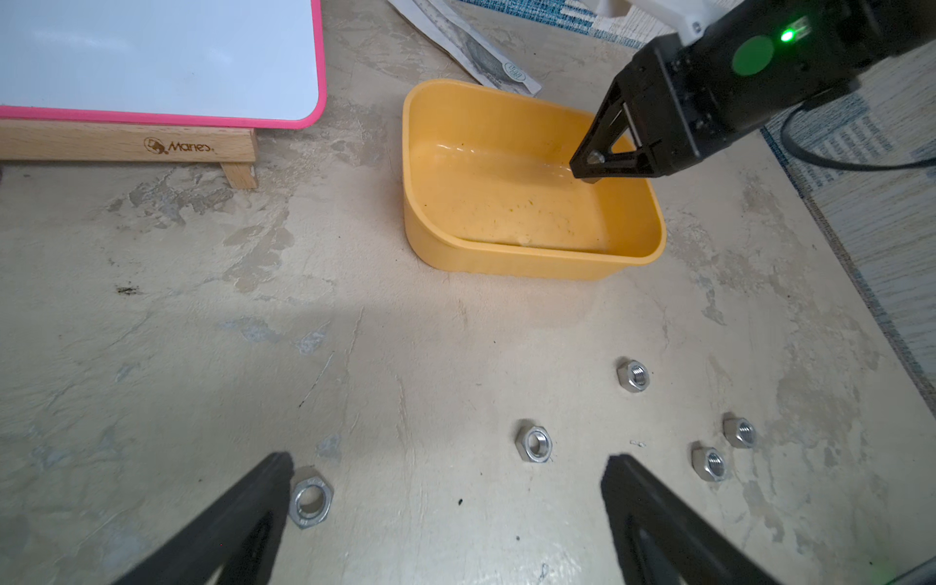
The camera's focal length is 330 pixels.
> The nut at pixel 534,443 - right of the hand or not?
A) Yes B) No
A)
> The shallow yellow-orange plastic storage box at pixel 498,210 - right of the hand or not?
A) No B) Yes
B)
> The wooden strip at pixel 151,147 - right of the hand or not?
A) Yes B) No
B)
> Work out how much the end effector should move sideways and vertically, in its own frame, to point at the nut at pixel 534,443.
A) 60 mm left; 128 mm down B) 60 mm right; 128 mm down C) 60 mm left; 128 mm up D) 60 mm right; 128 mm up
B)
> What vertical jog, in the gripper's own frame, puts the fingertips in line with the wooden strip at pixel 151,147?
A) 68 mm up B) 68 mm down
A)
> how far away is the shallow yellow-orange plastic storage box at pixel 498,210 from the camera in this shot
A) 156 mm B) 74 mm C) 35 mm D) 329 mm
D)
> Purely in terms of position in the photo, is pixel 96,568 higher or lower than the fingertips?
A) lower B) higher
A)
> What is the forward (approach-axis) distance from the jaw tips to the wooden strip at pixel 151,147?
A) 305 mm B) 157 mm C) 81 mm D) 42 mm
B)
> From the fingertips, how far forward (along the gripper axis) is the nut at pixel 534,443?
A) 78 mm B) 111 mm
B)
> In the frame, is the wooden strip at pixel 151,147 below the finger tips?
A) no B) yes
A)
